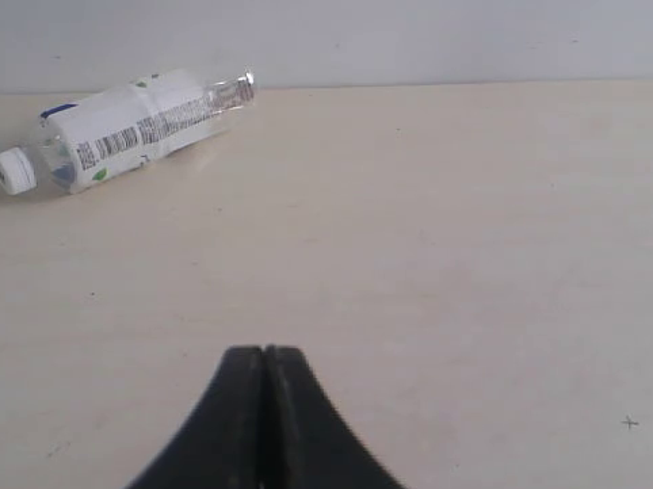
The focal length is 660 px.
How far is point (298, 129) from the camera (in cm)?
59.4
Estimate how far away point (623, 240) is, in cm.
51.4
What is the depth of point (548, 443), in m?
0.374
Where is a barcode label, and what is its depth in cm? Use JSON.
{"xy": [122, 140], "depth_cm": 48.1}
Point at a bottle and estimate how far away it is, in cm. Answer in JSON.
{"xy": [90, 140], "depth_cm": 46.7}
